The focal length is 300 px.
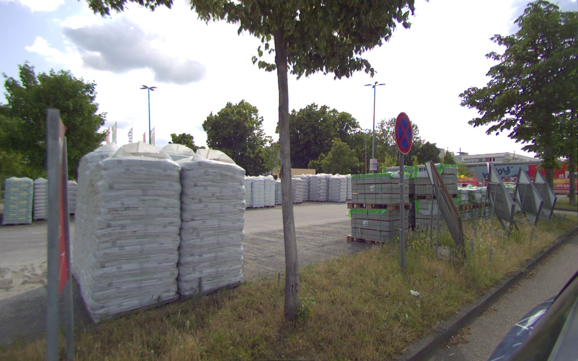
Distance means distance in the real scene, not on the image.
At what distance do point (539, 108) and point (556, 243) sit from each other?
6.21 m

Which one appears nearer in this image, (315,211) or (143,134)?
(315,211)

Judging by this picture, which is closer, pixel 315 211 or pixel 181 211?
pixel 181 211

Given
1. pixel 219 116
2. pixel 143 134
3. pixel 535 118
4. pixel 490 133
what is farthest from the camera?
pixel 219 116

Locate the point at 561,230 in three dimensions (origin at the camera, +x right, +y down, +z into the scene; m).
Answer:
(7.48, 1.39, 8.09)

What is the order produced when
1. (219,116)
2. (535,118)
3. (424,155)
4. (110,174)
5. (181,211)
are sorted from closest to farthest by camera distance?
(110,174), (181,211), (535,118), (219,116), (424,155)

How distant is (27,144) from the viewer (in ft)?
46.2

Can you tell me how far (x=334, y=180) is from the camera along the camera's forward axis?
23.7 meters

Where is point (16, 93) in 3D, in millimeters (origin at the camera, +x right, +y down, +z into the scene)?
(-11938, -3572, 13266)

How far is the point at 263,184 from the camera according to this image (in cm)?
1848

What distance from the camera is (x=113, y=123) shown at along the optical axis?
5198 cm

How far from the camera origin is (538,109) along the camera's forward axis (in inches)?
416

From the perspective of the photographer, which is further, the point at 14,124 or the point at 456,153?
the point at 456,153

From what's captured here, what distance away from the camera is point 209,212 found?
3528 millimetres

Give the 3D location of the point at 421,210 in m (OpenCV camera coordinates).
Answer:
(3.85, 0.90, 8.47)

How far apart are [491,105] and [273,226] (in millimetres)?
9969

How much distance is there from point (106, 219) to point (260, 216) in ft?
36.2

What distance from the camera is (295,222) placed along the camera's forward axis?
11.6 meters

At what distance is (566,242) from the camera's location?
23.4 feet

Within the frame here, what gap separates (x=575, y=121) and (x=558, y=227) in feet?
33.4

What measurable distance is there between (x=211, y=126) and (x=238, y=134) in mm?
6193

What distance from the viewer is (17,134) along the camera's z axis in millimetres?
13861

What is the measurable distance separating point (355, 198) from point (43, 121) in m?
15.5
